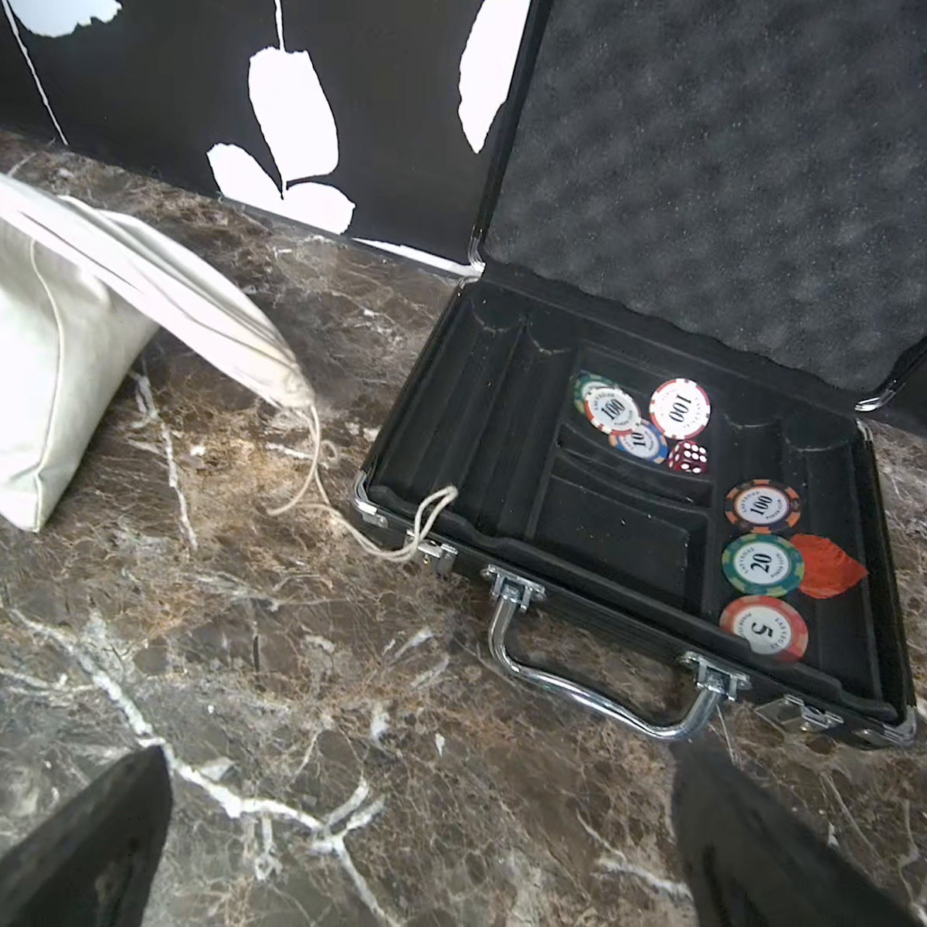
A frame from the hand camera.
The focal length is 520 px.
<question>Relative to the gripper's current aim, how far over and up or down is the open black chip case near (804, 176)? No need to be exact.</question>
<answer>Right 22 centimeters, then up 10 centimeters</answer>
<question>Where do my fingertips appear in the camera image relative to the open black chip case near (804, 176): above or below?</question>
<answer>Below</answer>
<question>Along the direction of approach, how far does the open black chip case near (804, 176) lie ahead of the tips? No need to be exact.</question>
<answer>28 centimeters</answer>
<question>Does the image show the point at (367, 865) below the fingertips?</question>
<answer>Yes</answer>
